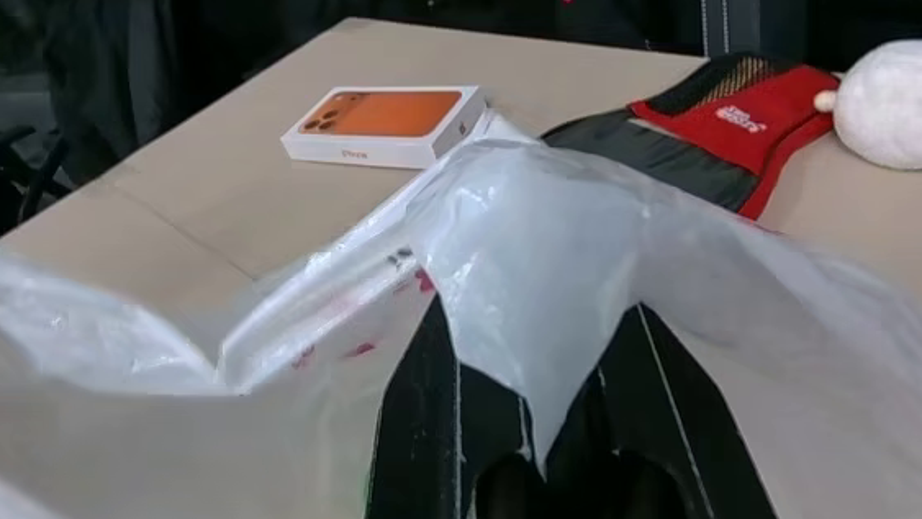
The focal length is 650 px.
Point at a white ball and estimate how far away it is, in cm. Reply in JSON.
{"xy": [911, 103], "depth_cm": 35.6}
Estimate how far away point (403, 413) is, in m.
0.062
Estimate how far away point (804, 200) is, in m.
0.381
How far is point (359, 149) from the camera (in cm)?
56.1
